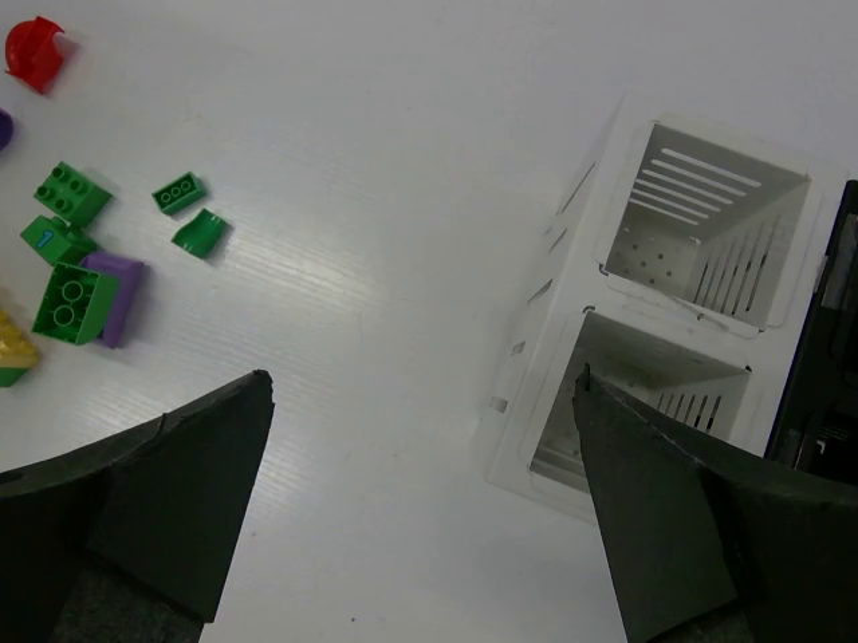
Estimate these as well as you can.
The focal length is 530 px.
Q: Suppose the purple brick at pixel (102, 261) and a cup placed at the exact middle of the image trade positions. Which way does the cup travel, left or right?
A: left
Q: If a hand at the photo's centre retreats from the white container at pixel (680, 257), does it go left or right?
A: left
